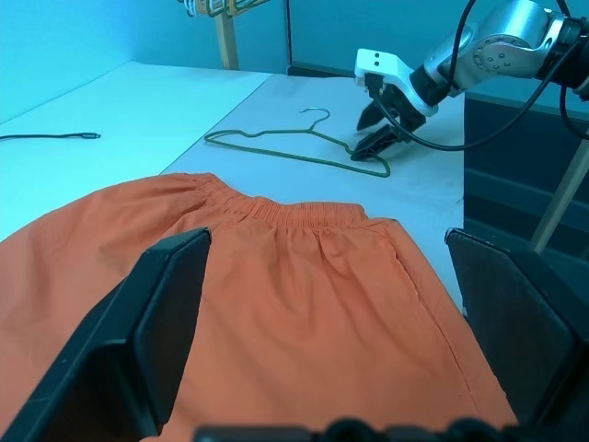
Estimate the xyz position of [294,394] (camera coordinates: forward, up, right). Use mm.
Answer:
(240, -113, 1)

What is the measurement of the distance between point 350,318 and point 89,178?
1.316 feet

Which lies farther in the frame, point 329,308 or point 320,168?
point 320,168

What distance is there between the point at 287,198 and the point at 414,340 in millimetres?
229

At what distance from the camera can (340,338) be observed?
269 mm

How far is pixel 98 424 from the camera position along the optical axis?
0.199 ft

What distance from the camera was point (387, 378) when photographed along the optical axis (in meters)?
0.243

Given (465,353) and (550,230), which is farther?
(550,230)

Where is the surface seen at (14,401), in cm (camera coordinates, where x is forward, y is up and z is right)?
(24.1, -11.9, -18.4)

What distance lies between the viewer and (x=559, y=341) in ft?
0.207

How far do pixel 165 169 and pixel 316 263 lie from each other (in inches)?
11.17

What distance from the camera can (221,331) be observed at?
27.4 cm

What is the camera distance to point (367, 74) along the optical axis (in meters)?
0.426

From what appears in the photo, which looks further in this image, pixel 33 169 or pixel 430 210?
pixel 33 169

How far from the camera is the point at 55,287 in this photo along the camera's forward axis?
1.007ft

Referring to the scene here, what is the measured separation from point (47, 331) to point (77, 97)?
1.992ft

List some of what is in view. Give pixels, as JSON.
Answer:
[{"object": "hanger", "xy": [294, 142]}]

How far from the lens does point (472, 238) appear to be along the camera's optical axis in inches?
3.74
